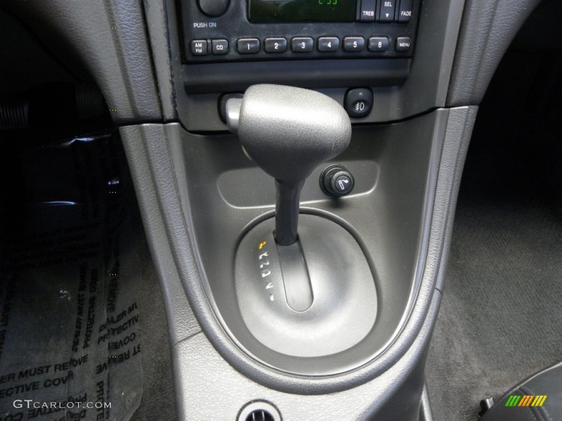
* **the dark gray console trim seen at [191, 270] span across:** 25.1 cm.
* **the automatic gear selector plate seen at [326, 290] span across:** 11.7 cm.
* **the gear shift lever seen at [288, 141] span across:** 7.2 cm.
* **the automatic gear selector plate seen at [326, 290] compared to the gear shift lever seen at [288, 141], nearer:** The gear shift lever.
